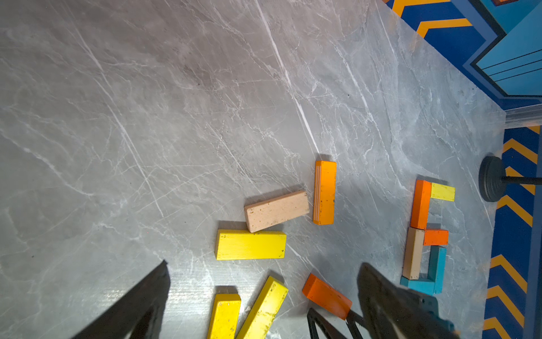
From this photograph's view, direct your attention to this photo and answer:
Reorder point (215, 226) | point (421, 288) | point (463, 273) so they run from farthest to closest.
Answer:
point (463, 273) > point (421, 288) > point (215, 226)

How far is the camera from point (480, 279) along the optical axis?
0.50 metres

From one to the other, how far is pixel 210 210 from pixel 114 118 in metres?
0.13

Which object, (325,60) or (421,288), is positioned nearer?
(325,60)

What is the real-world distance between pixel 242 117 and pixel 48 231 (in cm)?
21.3

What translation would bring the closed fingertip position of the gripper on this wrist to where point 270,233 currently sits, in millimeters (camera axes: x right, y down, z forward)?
(6, 30, 150)

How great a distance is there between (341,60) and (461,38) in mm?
315

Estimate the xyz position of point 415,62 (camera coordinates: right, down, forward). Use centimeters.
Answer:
(30.5, -19.8, 38.3)

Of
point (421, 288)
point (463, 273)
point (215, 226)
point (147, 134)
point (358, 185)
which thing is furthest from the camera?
point (463, 273)

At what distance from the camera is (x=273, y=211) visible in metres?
0.24

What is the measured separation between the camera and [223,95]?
231mm

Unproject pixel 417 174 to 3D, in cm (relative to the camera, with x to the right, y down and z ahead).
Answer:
(31.2, 1.4, 38.7)

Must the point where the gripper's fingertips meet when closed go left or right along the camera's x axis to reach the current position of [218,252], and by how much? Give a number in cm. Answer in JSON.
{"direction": "left", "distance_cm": 5.4}

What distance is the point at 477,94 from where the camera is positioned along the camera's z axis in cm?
48.6

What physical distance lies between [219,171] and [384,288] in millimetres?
190

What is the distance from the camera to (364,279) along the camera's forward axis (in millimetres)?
93

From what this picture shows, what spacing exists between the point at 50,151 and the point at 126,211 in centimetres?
7.9

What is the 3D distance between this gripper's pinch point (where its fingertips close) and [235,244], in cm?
13.9

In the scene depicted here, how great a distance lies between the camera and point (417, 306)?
0.07m

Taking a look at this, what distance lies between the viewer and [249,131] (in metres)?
0.24

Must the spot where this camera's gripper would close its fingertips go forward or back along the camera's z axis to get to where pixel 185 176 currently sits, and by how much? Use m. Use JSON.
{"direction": "forward", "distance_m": 0.120}

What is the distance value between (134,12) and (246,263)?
0.961 feet

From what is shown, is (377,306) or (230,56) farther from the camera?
(230,56)

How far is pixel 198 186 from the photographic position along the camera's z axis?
22.1cm

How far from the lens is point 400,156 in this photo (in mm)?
365

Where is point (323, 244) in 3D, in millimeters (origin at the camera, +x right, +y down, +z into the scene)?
(89, 111, 292)

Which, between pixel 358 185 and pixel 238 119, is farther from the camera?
pixel 358 185
